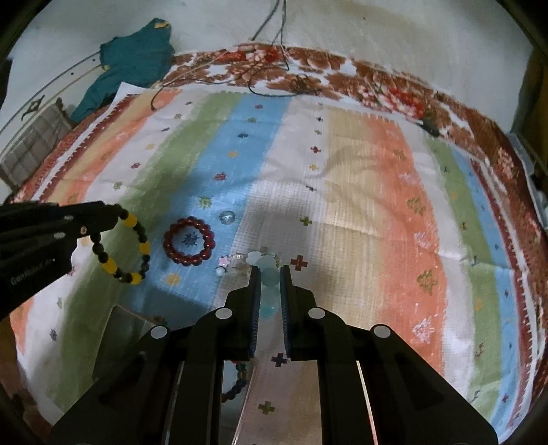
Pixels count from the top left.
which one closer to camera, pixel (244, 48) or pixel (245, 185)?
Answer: pixel (245, 185)
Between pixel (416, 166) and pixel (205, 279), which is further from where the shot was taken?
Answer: pixel (416, 166)
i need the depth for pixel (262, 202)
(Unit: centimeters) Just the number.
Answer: 29.0
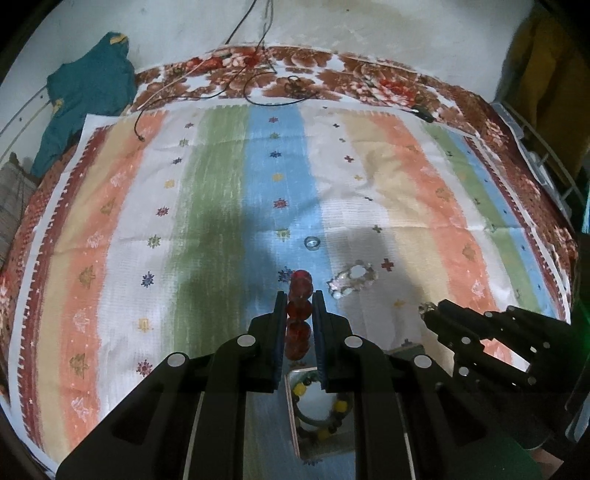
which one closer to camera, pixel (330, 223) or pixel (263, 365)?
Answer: pixel (263, 365)
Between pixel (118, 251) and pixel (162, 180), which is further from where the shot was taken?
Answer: pixel (162, 180)
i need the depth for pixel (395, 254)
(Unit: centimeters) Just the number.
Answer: 31.2
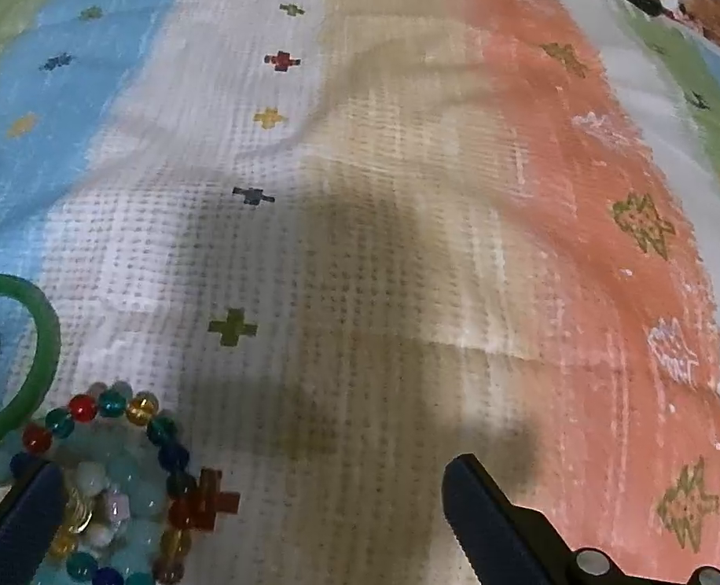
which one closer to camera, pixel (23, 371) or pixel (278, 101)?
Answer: pixel (23, 371)
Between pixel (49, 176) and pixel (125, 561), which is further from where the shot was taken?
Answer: pixel (49, 176)
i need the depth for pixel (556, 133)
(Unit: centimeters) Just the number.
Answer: 23.9
